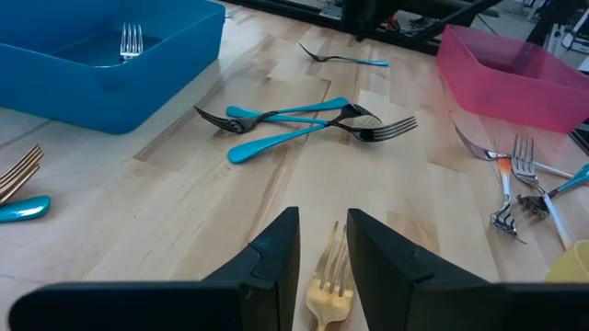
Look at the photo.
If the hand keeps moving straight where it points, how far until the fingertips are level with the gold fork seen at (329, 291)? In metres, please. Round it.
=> 0.05 metres.
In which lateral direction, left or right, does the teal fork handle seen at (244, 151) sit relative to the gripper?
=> Left.
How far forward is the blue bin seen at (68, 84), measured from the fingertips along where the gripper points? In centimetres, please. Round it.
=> 15 centimetres.
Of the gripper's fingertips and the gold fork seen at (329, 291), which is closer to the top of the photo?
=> The gripper's fingertips.
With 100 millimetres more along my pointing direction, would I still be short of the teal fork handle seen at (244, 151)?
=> Yes.
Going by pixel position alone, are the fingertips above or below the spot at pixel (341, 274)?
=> Above.
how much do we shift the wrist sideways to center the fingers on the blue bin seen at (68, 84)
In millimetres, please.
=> 192 millimetres to the left.
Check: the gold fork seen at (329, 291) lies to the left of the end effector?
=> No.
